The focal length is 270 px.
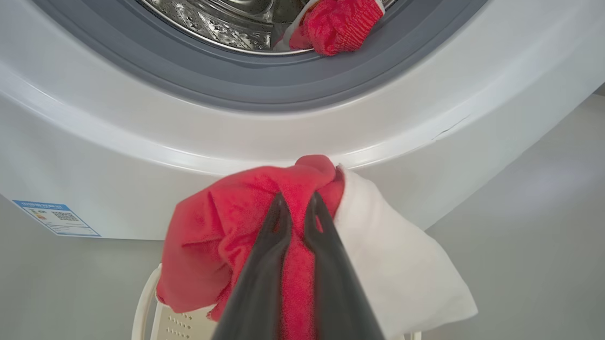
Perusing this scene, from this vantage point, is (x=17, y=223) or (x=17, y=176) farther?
(x=17, y=223)

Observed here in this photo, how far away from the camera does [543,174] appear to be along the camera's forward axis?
2.431ft

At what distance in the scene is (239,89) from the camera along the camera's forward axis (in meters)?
0.22

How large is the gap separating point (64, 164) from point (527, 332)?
74.9 centimetres

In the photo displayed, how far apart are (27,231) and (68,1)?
0.46 meters

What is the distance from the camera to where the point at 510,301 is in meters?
0.49

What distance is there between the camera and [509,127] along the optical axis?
24.8cm

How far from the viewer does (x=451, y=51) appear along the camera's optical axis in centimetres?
20.4

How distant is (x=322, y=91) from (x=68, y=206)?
34.7cm

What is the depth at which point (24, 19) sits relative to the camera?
0.536 feet

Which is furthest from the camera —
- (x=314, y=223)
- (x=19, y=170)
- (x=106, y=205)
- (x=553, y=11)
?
(x=106, y=205)

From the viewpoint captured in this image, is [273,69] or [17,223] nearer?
[273,69]

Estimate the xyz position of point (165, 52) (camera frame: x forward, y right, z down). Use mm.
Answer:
(204, -107, -93)

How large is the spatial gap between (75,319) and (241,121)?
0.40 meters

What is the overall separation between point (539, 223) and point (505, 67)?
2.038 ft

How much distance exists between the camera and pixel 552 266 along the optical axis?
55.3 centimetres

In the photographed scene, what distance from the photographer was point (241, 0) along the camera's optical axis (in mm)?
482

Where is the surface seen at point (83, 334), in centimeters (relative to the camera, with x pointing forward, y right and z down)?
(34.8, -31.2, 23.6)

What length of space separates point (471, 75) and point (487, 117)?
0.04 meters

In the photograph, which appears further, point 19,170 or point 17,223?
point 17,223

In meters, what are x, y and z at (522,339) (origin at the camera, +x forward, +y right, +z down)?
(0.446, 0.394, 0.305)

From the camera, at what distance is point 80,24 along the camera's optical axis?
17.1 centimetres

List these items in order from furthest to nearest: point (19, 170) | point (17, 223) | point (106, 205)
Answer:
point (17, 223) → point (106, 205) → point (19, 170)
